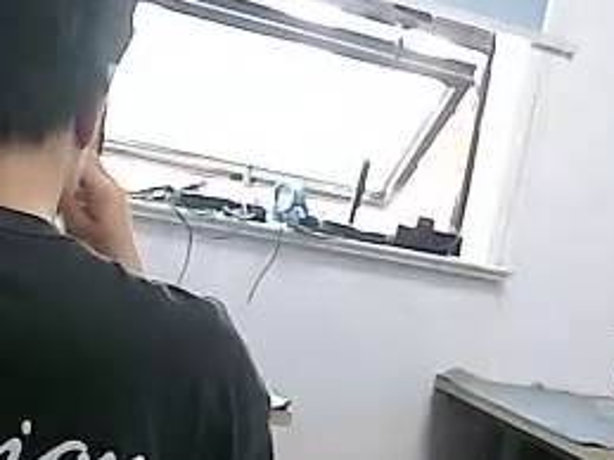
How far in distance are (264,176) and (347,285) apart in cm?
26.0

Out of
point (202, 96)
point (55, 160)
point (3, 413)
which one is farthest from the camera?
point (202, 96)

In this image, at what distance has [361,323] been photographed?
2067mm

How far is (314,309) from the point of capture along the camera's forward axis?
2.04 metres

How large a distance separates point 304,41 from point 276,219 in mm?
330

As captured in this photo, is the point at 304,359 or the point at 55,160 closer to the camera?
the point at 55,160

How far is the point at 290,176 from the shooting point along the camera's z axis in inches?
80.52

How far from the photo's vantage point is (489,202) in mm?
2117

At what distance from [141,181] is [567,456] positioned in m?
0.90

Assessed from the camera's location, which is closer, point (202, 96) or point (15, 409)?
point (15, 409)

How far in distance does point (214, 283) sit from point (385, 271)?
0.34 m

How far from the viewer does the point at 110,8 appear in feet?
2.19

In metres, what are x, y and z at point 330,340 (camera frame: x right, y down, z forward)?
(0.046, 0.213, 2.055)

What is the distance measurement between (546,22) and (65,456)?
5.547 feet

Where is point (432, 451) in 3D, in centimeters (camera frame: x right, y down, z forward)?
(25.3, 44.6, 211.7)

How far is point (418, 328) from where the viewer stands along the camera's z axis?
209.6 cm

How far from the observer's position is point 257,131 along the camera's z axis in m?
2.03

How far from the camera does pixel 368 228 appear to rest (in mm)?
2088

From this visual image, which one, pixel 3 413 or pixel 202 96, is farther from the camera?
pixel 202 96

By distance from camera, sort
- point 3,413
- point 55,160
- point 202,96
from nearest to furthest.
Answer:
point 3,413 → point 55,160 → point 202,96

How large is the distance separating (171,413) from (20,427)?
96mm

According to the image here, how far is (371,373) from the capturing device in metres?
2.08

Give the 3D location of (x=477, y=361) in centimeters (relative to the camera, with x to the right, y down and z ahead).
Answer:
(34.5, 26.4, 213.0)
